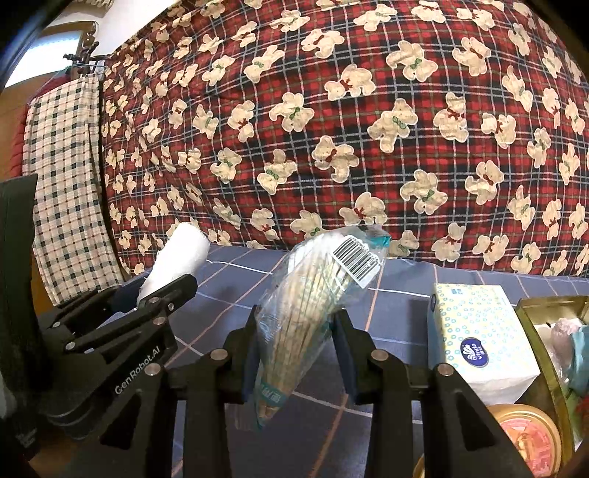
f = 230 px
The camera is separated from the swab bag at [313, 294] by 10.0cm.
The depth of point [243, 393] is 6.3cm.
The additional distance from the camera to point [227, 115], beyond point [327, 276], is 24.2cm.
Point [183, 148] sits 41.4cm from the camera.
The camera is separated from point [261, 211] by 41.9cm.
